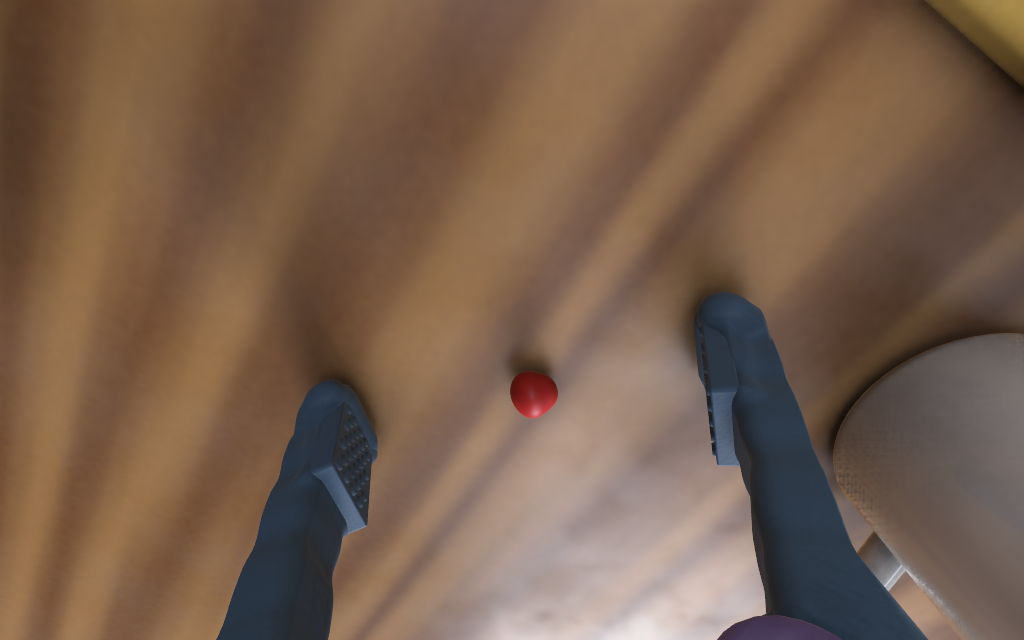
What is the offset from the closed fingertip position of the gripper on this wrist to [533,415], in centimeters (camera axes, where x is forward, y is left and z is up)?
(-0.9, -0.3, -1.0)

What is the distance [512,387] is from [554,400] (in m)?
0.013

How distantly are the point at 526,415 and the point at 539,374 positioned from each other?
0.012 m

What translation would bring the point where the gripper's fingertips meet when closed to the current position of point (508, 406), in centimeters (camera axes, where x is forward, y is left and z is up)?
(0.5, 0.4, -1.0)

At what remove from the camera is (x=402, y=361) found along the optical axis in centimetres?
13.4

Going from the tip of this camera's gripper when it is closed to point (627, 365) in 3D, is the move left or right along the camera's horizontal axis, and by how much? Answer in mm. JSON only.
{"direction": "right", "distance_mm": 32}

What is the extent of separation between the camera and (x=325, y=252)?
4.72 inches

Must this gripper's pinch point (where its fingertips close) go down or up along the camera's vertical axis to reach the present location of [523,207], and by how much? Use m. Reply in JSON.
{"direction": "up", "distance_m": 0.047}

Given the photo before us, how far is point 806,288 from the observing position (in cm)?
12.0

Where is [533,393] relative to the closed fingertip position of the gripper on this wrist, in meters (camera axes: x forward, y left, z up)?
(-0.011, -0.003, -0.003)

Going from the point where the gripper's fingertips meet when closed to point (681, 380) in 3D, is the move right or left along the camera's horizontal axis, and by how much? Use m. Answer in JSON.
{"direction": "right", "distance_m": 0.048}

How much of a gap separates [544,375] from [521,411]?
0.49 inches

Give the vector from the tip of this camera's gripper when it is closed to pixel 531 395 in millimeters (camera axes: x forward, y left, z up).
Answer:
(-11, -2, -4)

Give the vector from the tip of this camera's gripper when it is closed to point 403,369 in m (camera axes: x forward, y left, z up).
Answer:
(0.000, 0.037, 0.002)

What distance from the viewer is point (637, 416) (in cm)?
14.0

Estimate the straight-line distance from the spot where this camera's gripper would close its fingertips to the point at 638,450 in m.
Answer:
0.048

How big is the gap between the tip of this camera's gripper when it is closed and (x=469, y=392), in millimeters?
18

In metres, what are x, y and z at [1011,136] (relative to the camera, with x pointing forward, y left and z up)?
(0.103, -0.118, 0.043)

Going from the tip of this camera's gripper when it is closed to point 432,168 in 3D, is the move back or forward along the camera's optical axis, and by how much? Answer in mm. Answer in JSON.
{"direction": "back", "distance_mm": 25}

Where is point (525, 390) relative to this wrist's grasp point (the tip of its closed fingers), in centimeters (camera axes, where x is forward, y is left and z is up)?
(-1.1, 0.0, -0.2)
